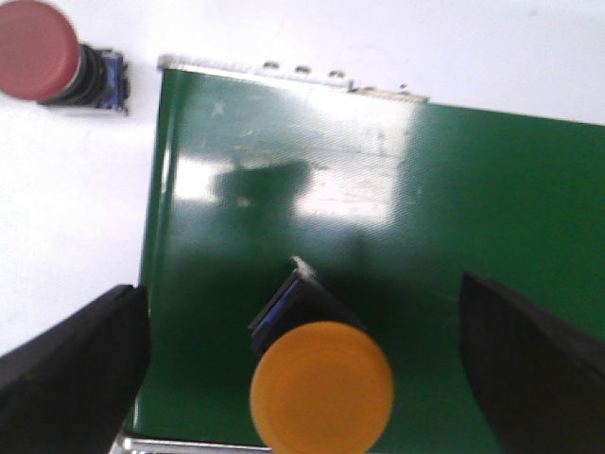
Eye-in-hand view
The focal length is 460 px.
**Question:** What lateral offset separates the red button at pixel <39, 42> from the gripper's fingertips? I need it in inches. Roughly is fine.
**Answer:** 4in left

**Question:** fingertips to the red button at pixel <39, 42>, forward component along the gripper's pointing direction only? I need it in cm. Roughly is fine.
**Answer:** 9cm

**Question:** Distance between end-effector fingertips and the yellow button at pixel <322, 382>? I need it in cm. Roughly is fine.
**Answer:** 1cm

